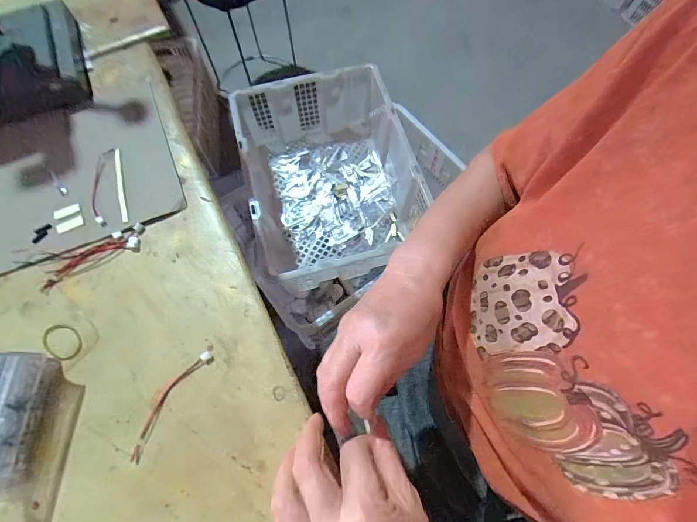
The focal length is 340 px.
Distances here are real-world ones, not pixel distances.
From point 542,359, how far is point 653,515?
0.334ft

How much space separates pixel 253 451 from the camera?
0.293m

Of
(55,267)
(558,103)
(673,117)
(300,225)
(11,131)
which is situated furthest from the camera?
(300,225)

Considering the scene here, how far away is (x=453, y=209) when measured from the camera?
35.3 centimetres

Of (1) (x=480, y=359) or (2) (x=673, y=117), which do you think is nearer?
(2) (x=673, y=117)

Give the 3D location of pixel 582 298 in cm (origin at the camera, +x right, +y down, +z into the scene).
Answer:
(15.9, 2.5, 23.2)

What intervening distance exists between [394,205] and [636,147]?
0.638m

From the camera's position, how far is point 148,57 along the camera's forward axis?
1.497ft

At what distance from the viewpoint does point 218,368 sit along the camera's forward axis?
318 millimetres

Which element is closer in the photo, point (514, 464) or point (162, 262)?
point (514, 464)

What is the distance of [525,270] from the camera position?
0.283 metres

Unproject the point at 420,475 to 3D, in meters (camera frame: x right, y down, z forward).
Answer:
(0.091, 0.273, 0.434)

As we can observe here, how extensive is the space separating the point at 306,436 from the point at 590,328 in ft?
0.684

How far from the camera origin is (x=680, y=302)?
0.171m

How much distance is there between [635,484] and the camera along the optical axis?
210 mm

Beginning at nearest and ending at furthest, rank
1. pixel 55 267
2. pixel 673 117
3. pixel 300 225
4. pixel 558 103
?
1. pixel 673 117
2. pixel 558 103
3. pixel 55 267
4. pixel 300 225

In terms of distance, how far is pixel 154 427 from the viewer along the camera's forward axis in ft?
0.978

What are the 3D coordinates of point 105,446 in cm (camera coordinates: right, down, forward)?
(-20.7, 15.8, 29.2)

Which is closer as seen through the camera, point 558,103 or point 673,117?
point 673,117

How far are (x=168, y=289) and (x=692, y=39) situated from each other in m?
0.429

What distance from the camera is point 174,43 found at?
3.716 feet

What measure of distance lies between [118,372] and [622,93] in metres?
0.453

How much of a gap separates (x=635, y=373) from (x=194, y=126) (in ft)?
4.323
